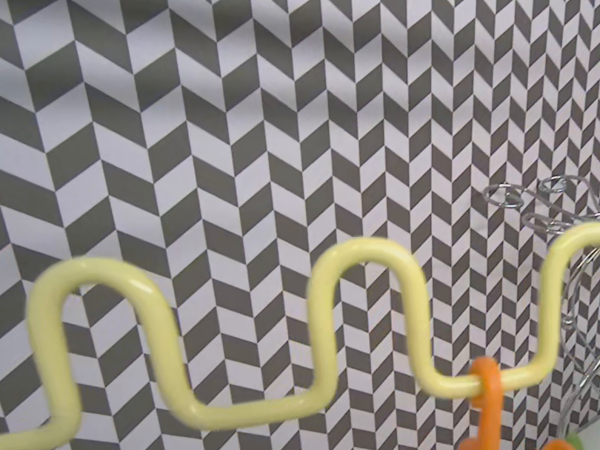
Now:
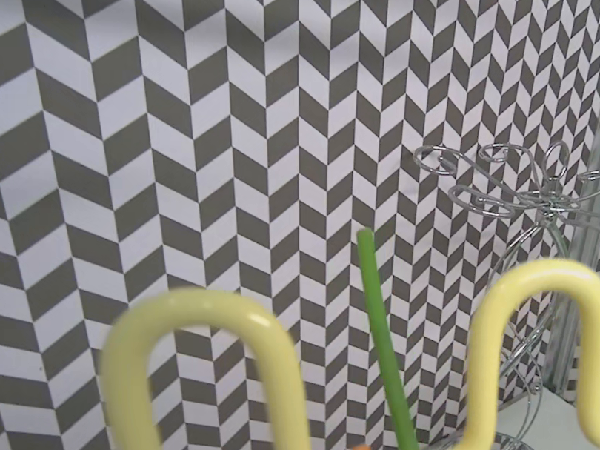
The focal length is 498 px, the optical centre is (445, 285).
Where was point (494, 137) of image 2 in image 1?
[551, 169]
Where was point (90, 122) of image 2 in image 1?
[227, 190]
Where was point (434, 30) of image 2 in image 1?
[491, 81]
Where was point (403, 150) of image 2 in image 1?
[471, 189]
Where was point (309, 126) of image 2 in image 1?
[392, 176]
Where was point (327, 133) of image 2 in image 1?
[407, 180]
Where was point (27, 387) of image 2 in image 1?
[180, 416]
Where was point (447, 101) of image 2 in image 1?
[507, 142]
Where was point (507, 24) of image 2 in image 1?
[554, 68]
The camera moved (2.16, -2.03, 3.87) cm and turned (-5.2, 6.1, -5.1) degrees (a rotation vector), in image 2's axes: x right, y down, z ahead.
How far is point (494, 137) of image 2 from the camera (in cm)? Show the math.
Same point in image 1: (551, 169)
Lens distortion: small, but non-square pixels can throw off triangulation
Depth ≈ 51.1 cm
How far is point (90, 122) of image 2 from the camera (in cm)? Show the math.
Same point in image 1: (227, 190)
Lens distortion: small, but non-square pixels can throw off triangulation
Depth ≈ 27.7 cm
